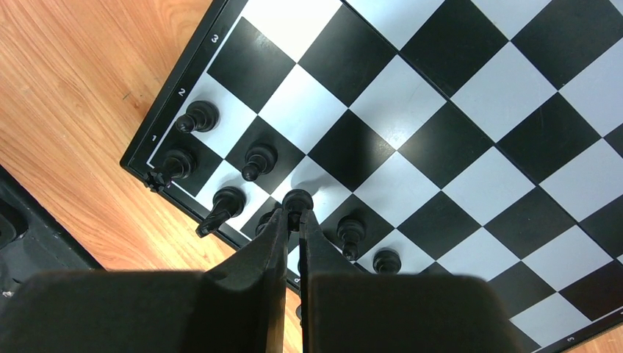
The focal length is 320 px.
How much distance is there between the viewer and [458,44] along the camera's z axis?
0.436ft

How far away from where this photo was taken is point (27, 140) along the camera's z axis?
0.650ft

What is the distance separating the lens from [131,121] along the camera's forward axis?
0.184 meters

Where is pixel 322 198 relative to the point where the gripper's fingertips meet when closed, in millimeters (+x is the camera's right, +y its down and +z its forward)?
(14, -7, 21)

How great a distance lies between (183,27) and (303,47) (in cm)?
6.7

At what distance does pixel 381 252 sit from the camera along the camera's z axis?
0.179 m

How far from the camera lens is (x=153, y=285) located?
0.033 meters

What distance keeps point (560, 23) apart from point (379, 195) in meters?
0.104

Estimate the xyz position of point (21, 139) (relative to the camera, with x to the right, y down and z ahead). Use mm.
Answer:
(-182, -22, 198)

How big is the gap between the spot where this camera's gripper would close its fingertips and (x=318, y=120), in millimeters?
47

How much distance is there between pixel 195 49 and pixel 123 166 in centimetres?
8.1

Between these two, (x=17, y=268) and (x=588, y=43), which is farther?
(x=17, y=268)

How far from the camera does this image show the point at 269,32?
141 millimetres

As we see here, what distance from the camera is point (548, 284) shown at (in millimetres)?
175

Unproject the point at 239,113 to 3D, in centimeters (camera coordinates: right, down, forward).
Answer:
(-3.4, -3.0, 15.7)

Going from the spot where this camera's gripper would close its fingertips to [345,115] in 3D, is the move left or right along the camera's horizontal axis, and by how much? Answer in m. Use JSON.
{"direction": "right", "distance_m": 0.024}

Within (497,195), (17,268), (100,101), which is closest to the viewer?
(497,195)

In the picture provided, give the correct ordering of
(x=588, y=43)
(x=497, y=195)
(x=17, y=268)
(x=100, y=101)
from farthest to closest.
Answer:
(x=17, y=268), (x=100, y=101), (x=497, y=195), (x=588, y=43)

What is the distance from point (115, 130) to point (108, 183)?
39mm

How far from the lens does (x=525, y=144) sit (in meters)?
0.146

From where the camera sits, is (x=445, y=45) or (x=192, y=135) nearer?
(x=445, y=45)

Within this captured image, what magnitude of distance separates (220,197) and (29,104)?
5.25 inches

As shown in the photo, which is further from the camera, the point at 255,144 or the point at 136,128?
the point at 136,128

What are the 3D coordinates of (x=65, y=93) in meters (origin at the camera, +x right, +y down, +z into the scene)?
(-0.141, -0.048, 0.182)

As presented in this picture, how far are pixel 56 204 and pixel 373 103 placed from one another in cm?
22.2

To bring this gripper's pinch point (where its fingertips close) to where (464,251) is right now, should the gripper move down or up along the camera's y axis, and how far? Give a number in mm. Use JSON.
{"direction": "down", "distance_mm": 23}

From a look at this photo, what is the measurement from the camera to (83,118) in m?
0.188
